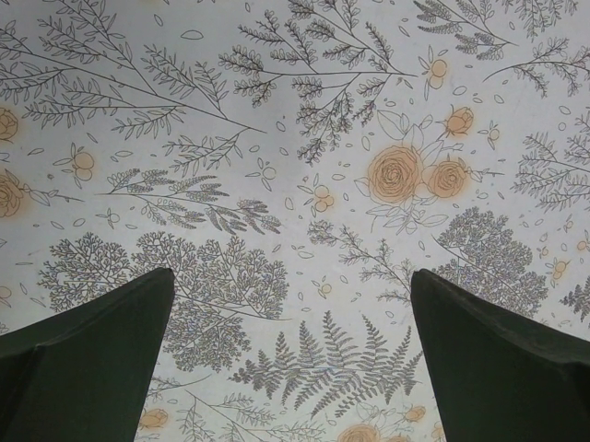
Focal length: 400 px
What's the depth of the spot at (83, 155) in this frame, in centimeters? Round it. 22 cm
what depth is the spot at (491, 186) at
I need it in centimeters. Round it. 29 cm
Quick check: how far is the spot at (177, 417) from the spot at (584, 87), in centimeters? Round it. 38 cm
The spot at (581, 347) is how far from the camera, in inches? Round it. 3 in
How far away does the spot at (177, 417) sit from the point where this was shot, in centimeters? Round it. 30 cm
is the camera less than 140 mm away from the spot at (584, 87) No
